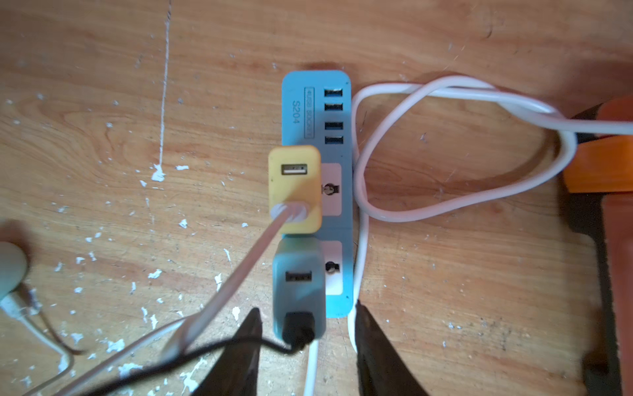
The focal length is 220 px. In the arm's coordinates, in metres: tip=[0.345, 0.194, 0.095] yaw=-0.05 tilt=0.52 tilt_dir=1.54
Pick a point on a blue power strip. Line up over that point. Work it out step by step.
Blue power strip: at (315, 91)
Spot straight below the gripper: (311, 319)
Gap right in the picture ~ 0.002 m
Gap up in the picture ~ 0.120 m
Picture right, in the arm's axes = (cos(yaw), sin(yaw)) = (cos(-0.05), sin(-0.05)) = (0.999, -0.050)
Picture up, in the arm's axes = (-sin(yaw), cos(yaw)) = (0.050, 0.999)
Move = gap right * picture right + gap up * picture up = 0.002 * (0.999, -0.050) + 0.120 * (0.050, 0.999) = (0.008, 0.120) m
Goal = tip + move = (0.345, 0.194) + (0.008, 0.120) = (0.353, 0.314) m
Length of the move = sqrt(0.008**2 + 0.120**2) = 0.120 m
Lined up already (within 0.02 m)? 0.120 >= 0.02, so no
